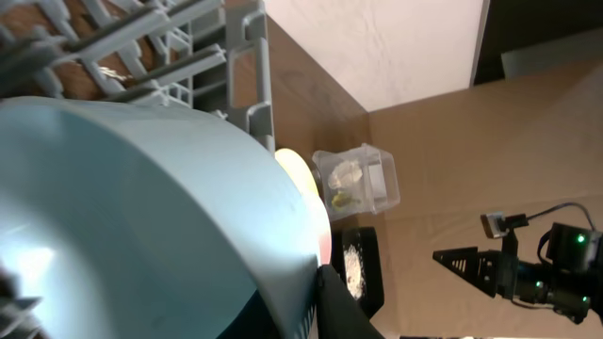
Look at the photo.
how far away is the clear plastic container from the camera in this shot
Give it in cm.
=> 60.2
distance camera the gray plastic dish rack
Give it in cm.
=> 30.6
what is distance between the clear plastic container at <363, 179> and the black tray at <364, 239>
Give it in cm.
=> 24.4
